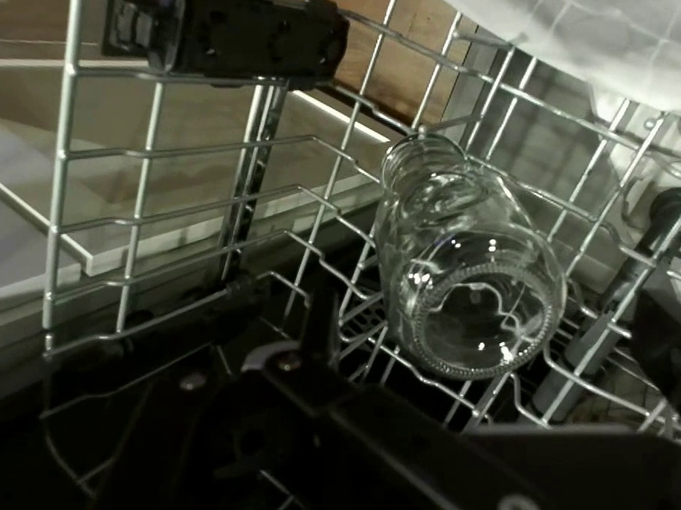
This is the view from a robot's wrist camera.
### Answer this for the image: the surface at <70, 322> closer to the camera than the dishwasher rack at <153, 151>? (Y/N)
N

### Answer this for the image: the surface at <271, 436> closer to the camera than the surface at <162, 75>? (Y/N)
Y

### Answer this for the image: the surface at <13, 69> closer to the camera than the surface at <255, 60>? (Y/N)
N

### depth of the surface at <425, 148>
32.6 cm

### Can you estimate how far the dishwasher rack at <153, 151> is from the surface at <255, 60>?
7.9 cm

